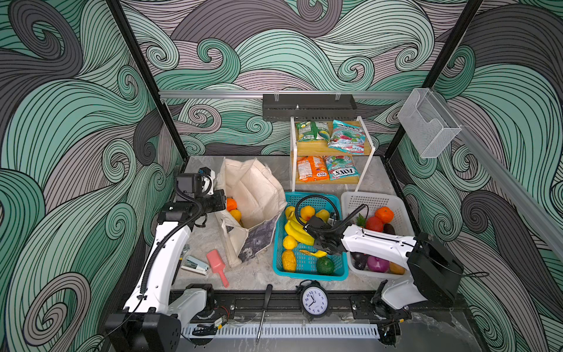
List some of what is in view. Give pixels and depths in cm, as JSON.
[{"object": "red green candy bag", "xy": [346, 138], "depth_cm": 78.2}, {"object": "green Fox's candy bag", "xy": [338, 167], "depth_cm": 93.3}, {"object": "green yellow snack bag", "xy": [310, 130], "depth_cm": 79.7}, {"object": "white stapler", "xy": [192, 264], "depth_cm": 83.2}, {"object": "black handled screwdriver", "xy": [269, 287], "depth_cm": 78.0}, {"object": "pink plastic scoop", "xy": [217, 263], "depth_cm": 83.0}]
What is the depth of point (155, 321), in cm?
36.5
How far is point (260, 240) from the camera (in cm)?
80.1
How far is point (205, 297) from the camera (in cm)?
64.2
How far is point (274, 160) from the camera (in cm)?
121.5
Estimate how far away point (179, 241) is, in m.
0.476
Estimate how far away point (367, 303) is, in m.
0.750
